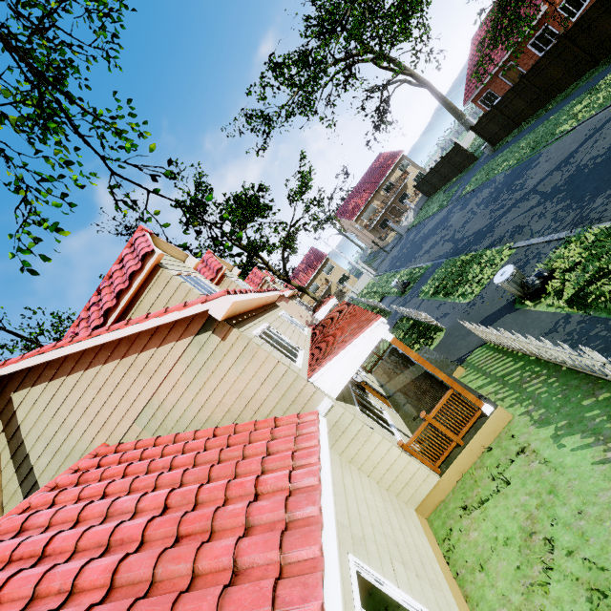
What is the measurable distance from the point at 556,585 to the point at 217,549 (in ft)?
14.7

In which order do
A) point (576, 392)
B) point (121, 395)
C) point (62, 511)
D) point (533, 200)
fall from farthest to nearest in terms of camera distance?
point (533, 200)
point (121, 395)
point (576, 392)
point (62, 511)

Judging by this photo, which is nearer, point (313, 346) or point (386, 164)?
point (313, 346)

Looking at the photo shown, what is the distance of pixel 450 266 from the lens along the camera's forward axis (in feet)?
52.1

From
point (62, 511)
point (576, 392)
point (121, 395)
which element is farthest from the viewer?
point (121, 395)

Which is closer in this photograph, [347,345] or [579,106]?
[347,345]

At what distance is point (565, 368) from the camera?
243 inches

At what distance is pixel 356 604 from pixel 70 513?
4020mm

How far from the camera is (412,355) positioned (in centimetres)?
646

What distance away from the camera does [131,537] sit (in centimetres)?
366

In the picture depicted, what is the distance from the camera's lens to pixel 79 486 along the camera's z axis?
16.6ft

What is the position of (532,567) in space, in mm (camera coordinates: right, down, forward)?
(3276, 3786, 4414)

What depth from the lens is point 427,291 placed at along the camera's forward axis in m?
16.7

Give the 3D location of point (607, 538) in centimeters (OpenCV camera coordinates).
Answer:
(388, 300, 393)

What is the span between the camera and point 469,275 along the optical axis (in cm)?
1316

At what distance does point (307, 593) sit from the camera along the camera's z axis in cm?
256

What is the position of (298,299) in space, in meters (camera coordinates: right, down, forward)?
(-0.63, -0.55, 27.02)

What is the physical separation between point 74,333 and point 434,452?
9.01m

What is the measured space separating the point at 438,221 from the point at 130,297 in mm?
25448

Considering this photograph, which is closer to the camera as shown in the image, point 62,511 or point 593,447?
point 62,511

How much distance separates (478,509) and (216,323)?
622 cm

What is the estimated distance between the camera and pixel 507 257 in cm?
1138

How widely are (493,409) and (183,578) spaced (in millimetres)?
6204
